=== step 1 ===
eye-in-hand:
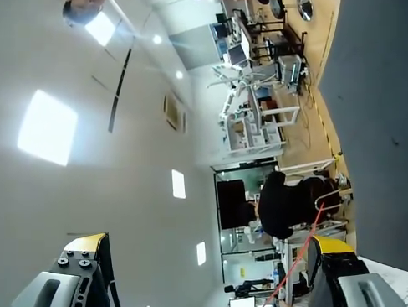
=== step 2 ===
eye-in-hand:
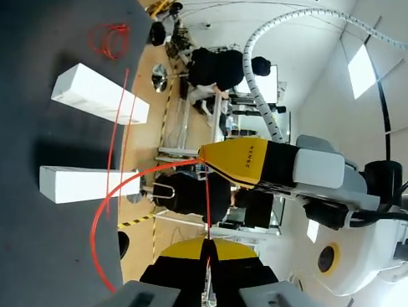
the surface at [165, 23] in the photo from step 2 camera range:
1.56 metres
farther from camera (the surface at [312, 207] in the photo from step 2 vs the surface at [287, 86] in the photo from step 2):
the surface at [287, 86] in the photo from step 2
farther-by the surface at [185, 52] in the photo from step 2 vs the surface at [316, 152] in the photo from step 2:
2.28 metres
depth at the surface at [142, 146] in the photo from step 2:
1.91 metres
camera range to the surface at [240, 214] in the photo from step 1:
1.59 metres
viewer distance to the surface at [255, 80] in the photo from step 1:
2.53 metres
